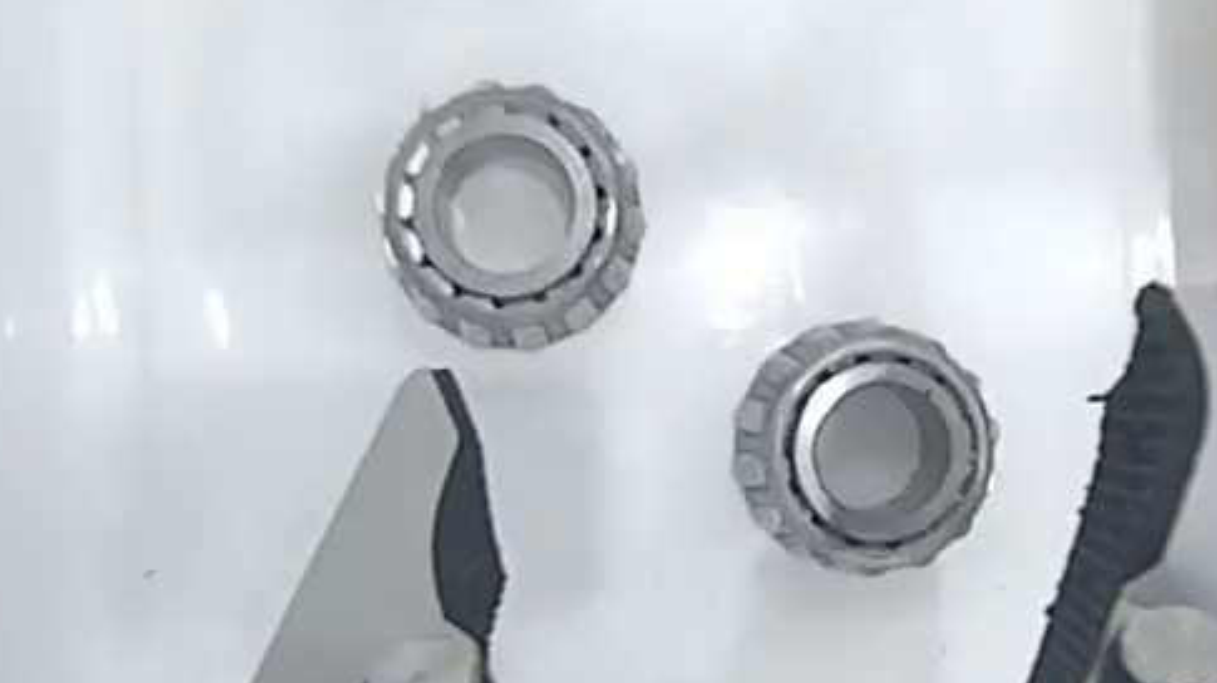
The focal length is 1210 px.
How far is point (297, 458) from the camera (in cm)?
17.9
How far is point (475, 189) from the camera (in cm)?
17.5
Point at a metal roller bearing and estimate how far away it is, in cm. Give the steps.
Position in the image: (510, 194)
Edge pixels: (450, 102), (574, 332)
Size in pixels = √((574 − 450)² + (332 − 102)²) = 261 px
Physical size ≈ 3.6 cm
Depth = focal length × physical size / size in pixels = 1210 × 3.6 / 261 = 16.7 cm
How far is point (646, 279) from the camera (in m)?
0.184
